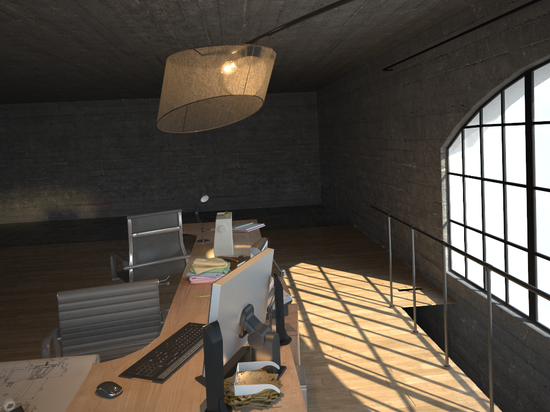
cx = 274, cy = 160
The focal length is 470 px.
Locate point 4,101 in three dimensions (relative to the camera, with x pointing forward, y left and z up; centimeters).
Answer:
(954, 545, 119)

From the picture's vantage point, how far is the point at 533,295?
3216mm

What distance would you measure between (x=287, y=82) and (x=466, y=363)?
18.6 ft

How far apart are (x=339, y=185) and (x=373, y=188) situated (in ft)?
7.40

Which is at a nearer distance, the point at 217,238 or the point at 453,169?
the point at 217,238

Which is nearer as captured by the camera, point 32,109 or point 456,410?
point 456,410

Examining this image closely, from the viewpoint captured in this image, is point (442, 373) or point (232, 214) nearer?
point (442, 373)

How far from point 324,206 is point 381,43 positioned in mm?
5857

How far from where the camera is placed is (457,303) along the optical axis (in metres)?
4.23

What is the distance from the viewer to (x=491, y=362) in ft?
8.30

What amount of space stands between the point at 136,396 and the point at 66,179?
9.80 meters

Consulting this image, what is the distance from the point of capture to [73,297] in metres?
2.33

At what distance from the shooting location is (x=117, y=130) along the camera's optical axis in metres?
10.5

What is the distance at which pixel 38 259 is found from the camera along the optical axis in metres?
6.61

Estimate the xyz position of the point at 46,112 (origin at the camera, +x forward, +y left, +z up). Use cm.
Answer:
(1034, 498, 103)

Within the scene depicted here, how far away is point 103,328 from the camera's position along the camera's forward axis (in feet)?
7.84

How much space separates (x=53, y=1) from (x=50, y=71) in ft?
10.7

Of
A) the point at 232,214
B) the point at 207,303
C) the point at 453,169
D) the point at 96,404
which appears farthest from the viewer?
the point at 453,169

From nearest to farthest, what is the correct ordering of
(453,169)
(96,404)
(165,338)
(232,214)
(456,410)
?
(96,404), (165,338), (456,410), (232,214), (453,169)

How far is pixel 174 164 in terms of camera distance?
34.9 feet

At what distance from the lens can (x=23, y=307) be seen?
4656mm

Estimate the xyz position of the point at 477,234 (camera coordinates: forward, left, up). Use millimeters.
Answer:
(19421, -8306, -3064)

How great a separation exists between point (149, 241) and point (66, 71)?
3360 mm
